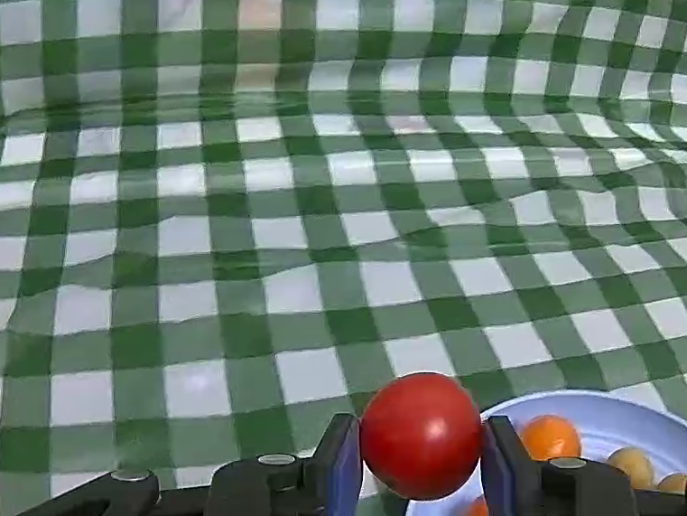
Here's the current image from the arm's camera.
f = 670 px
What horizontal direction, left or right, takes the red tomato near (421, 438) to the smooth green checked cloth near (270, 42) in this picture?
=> left
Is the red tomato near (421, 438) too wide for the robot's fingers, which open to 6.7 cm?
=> no
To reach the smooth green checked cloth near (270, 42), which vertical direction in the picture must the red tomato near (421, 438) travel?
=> up
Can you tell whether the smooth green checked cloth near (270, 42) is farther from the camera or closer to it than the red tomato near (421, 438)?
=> farther
